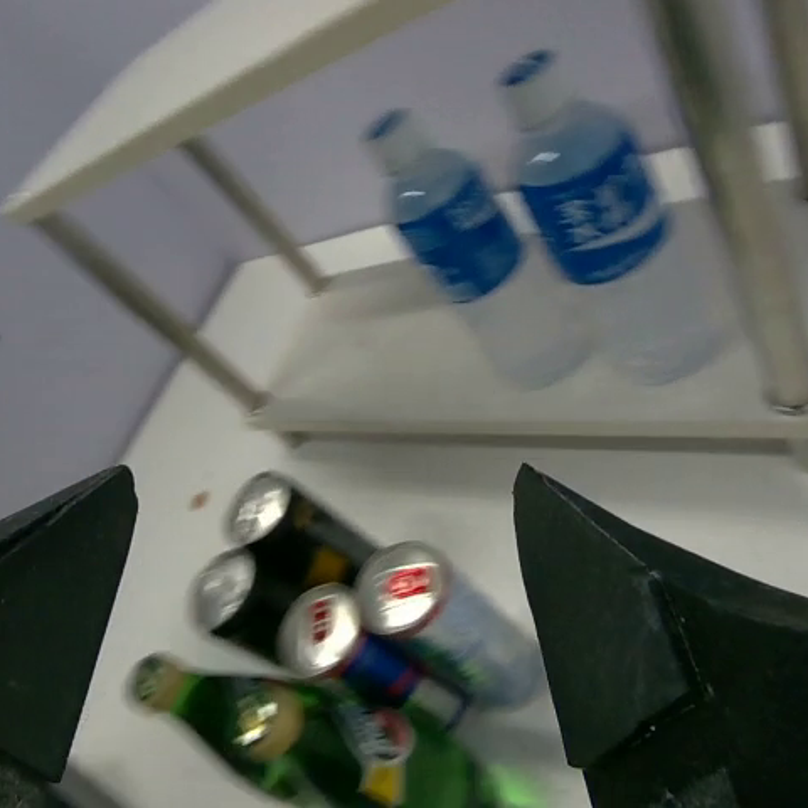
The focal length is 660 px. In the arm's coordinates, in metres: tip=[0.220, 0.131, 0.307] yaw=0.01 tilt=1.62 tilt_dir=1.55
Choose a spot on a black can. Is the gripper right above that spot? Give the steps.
Black can: pixel (292, 534)
Spot straight below the gripper: (696, 778)
Offset right in the picture ≈ -0.172 m
Offset up in the picture ≈ 0.142 m
Picture right, in the arm's axes = (cos(yaw), sin(yaw)) = (cos(0.01), sin(0.01)) = (1.000, 0.010)
Picture up, in the arm's axes = (-sin(yaw), cos(yaw)) = (-0.010, 1.000)
Move = offset right × picture right + offset up × picture up = -0.172 × (1.000, 0.010) + 0.142 × (-0.010, 1.000) = (-0.173, 0.140) m
Goal = tip + move = (0.220, 0.131) + (-0.173, 0.140) = (0.047, 0.271) m
Length of the move = √((-0.173)² + 0.140²) = 0.223 m
Lined up (within 0.02 m)? 0.223 ≥ 0.02, so no
